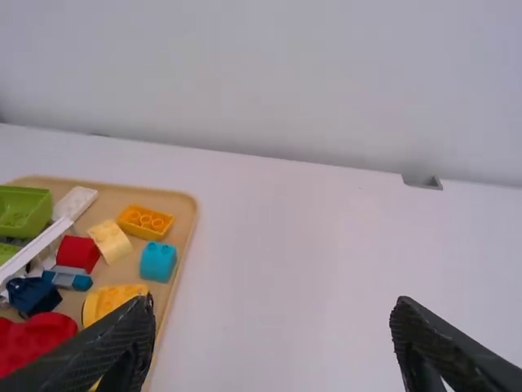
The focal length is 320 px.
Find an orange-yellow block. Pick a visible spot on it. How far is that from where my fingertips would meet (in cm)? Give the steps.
Where the fingertips would meet: pixel (269, 314), depth ≈ 9.5 cm
Orange-yellow block: pixel (142, 222), depth ≈ 39.0 cm
Ahead = object depth - fingertip depth = 39.0 - 9.5 = 29.5 cm
Right of the fingertips ≈ -15.5 cm
Down from the fingertips ≈ -0.6 cm
Total distance = √(ahead² + right² + down²) = √(29.5² + (-15.5)² + (-0.6)²) = 33.3 cm
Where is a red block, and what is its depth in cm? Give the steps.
Pixel: (78, 252)
Edge pixels: (75, 266), (83, 238)
Size in pixels = √((83 - 75)² + (266 - 238)²) = 29 px
Physical size ≈ 3.1 cm
Depth = focal length · physical size / size in pixels = 320 · 3.1 / 29 = 34.2 cm
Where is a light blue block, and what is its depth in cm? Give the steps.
Pixel: (158, 261)
Edge pixels: (154, 280), (162, 243)
Size in pixels = √((162 - 154)² + (280 - 243)²) = 38 px
Physical size ≈ 4.2 cm
Depth = focal length · physical size / size in pixels = 320 · 4.2 / 38 = 35.4 cm
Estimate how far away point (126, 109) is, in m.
0.541
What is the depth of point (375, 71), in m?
0.468
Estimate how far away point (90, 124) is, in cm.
56.6
